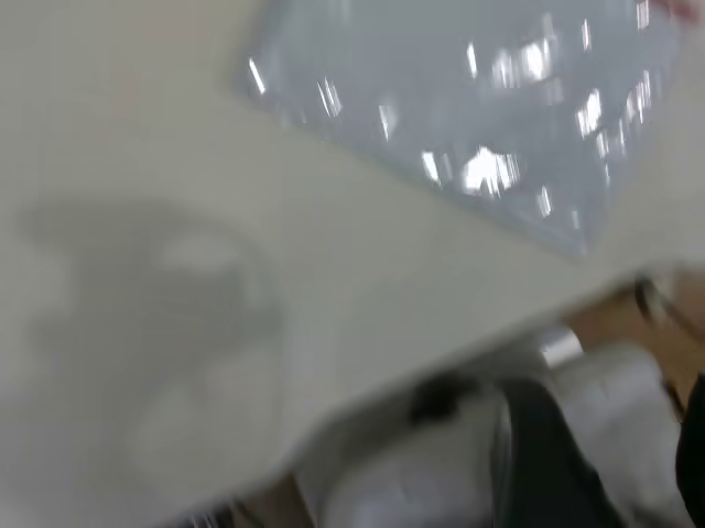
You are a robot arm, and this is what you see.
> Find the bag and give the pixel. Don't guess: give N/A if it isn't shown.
(x=463, y=99)
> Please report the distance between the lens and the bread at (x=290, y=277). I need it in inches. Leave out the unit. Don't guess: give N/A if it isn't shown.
N/A
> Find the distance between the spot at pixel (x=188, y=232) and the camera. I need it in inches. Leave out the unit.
18.5
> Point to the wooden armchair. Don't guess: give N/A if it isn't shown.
N/A
